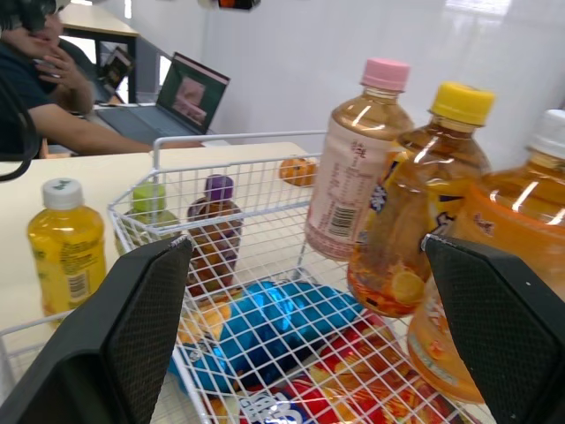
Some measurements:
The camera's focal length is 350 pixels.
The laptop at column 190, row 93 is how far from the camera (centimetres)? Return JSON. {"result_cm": 120.3}
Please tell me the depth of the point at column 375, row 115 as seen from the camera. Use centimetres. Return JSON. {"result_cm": 23.6}
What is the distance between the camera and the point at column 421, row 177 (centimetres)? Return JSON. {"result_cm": 19.8}
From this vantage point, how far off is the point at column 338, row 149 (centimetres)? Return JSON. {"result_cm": 23.7}
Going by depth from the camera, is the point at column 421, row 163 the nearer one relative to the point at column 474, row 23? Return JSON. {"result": true}
